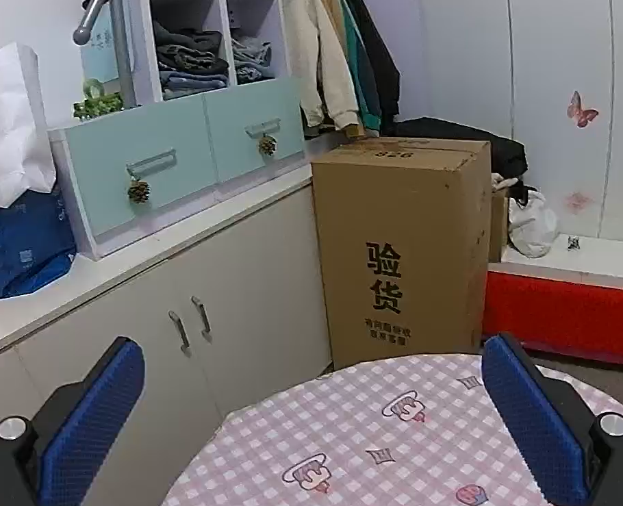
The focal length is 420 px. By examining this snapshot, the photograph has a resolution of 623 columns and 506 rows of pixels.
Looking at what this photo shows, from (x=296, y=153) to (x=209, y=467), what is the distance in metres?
1.02

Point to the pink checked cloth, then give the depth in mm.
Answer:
[380, 483], 388 mm

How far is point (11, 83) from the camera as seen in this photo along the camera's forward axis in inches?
25.06

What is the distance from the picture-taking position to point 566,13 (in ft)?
3.64

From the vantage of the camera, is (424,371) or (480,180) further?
(480,180)

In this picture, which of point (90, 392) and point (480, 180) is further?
point (480, 180)

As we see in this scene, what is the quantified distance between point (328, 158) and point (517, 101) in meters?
0.81

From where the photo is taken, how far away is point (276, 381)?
1254 millimetres

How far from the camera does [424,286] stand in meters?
1.12

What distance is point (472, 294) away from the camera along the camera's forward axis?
1.14 m

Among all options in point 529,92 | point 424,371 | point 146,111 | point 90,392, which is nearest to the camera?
point 90,392

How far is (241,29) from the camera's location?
48.28 inches

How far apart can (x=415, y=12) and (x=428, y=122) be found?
0.43m

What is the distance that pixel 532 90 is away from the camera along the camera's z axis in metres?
1.31

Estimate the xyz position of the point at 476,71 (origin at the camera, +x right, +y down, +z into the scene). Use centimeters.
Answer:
(62.4, -67.5, 140.0)

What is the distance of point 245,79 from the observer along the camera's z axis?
111.5 centimetres

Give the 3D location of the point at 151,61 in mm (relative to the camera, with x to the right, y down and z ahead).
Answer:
(-370, -433, 849)

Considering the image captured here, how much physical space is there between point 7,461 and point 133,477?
1.01m
